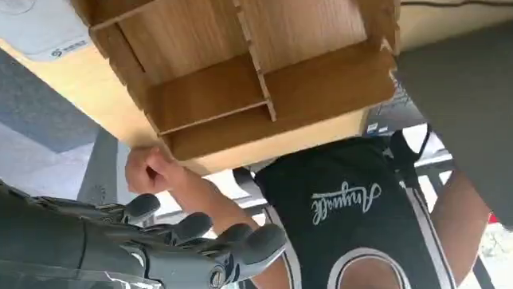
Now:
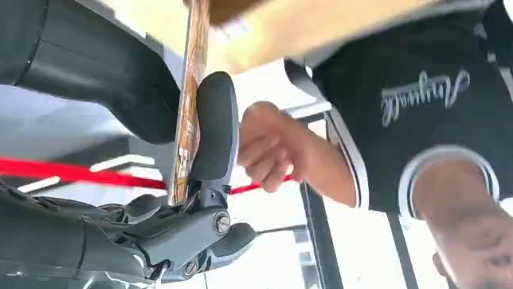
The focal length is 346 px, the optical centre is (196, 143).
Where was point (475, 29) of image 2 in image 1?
[384, 152]
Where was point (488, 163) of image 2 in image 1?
[402, 269]
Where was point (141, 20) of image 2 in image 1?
[117, 131]
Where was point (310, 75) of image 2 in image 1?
[253, 177]
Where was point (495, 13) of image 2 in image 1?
[397, 142]
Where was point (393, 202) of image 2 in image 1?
out of view
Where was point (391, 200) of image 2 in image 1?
out of view
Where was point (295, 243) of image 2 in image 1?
out of view
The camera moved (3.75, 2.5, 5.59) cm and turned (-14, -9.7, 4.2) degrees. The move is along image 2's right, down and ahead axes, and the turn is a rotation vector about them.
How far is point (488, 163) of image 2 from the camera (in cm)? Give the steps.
Same point in image 1: (402, 269)
Lens distortion: small
Corrected for the turn = (402, 269) rotated by (14, 9.7, -4.2) degrees = (483, 171)
Shift in y = 171 - 163 = 8 px, too small to triangulate
Depth ~ 70.6 cm
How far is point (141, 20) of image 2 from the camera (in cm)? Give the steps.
Same point in image 1: (117, 131)
Lens distortion: small
Corrected for the turn = (117, 131) rotated by (14, 9.7, -4.2) degrees = (172, 49)
Shift in x = 172 - 141 = 31 px
Pixels from centre = 172 - 196 = -24 px
Depth = (focal length * move right - pixels from centre * move ahead) / shift = (346 * 3.75 - (-24) * 5.59) / 31 = (1297.5 - (-134.16)) / 31 = 1431.66 / 31 = 46.2 cm
